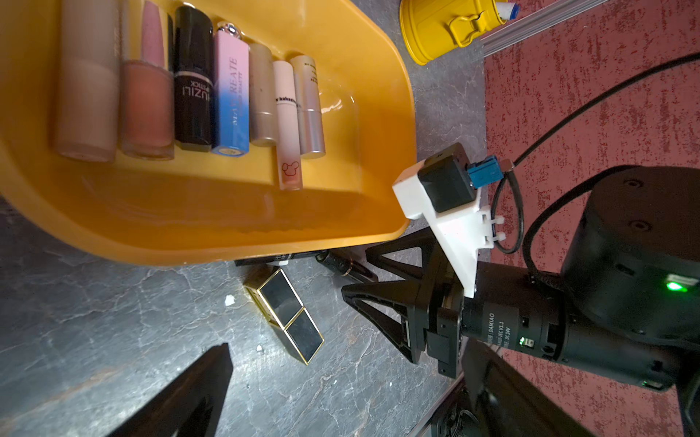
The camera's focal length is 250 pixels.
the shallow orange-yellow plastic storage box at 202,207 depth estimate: 16.0 cm.
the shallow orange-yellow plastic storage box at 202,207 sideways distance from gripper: Left by 9.4 cm.
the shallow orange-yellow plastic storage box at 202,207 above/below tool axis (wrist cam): Up by 2.1 cm.
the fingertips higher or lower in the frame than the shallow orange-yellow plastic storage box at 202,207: Lower.
